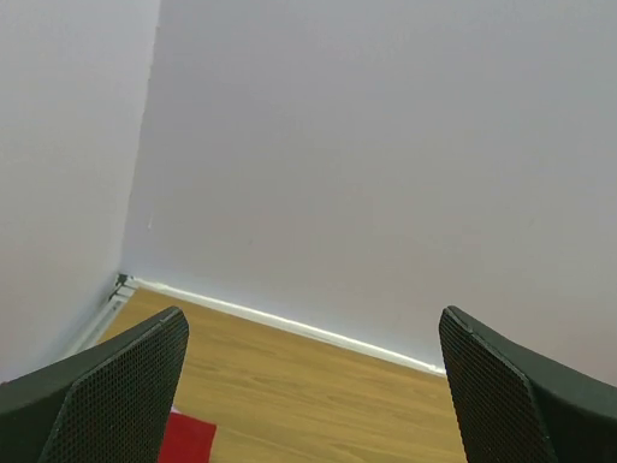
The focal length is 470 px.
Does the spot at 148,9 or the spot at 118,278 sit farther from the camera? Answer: The spot at 118,278
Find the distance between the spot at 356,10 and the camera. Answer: 26.9 inches
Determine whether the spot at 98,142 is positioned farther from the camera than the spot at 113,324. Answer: Nope
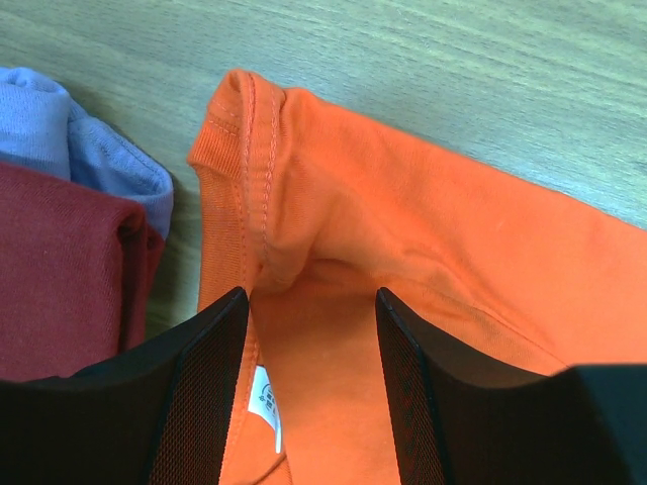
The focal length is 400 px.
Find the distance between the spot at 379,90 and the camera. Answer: 5.7 inches
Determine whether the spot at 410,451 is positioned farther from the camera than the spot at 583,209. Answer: Nope
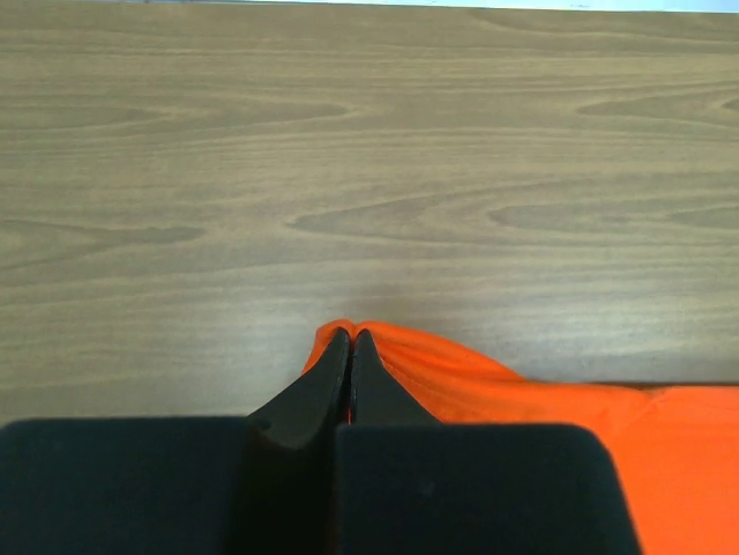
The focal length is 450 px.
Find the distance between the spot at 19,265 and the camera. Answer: 10.4 inches
